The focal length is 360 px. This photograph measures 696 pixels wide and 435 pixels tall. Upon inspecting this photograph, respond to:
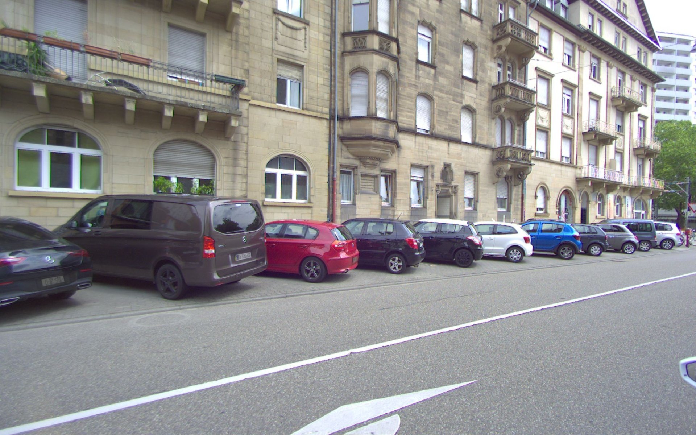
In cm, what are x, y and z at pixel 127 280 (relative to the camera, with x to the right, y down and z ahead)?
(-472, 122, 754)

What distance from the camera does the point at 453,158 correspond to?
2020 cm

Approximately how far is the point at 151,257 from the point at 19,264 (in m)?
1.97

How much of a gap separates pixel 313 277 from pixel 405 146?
37.3 ft

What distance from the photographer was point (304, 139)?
1496cm

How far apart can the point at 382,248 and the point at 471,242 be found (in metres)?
3.49

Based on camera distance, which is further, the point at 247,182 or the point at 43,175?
the point at 247,182

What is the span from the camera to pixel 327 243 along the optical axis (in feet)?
27.8

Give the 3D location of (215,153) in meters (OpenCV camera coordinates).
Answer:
(-4.79, -2.25, 12.61)

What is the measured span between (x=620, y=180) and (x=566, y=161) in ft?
27.5

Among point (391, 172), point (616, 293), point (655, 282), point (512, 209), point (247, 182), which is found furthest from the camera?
point (512, 209)

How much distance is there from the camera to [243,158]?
13.1 metres

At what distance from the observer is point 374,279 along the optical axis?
28.7 ft

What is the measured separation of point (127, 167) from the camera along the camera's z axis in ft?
36.6

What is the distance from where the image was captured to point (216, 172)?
1267 cm

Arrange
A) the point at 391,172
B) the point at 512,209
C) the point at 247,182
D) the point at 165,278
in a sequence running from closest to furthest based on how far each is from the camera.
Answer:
the point at 165,278, the point at 247,182, the point at 391,172, the point at 512,209

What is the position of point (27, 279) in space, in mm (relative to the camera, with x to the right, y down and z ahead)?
(-4603, 808, 5076)

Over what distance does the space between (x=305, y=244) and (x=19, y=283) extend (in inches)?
198

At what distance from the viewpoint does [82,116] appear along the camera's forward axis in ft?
34.4

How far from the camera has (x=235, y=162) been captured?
42.5 feet

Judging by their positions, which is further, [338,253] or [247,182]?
[247,182]

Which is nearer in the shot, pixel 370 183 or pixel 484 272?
pixel 484 272

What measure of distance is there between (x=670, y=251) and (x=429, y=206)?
13.4 metres
